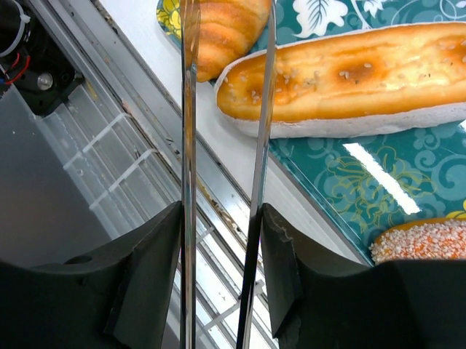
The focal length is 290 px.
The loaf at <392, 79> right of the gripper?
yes
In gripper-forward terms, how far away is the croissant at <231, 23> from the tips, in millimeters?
Around 150 millimeters forward.
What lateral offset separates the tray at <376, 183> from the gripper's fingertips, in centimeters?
Should be 12.2 centimeters right.
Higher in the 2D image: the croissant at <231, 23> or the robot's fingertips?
The croissant at <231, 23> is higher in the 2D image.
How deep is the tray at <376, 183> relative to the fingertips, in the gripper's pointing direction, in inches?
About 2.4 inches along the axis.
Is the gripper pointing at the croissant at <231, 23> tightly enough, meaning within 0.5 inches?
no
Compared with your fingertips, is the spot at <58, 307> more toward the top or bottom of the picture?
The spot at <58, 307> is nearer the bottom of the picture than the fingertips.
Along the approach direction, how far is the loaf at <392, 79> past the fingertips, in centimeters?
I'd say 8.7 centimeters.
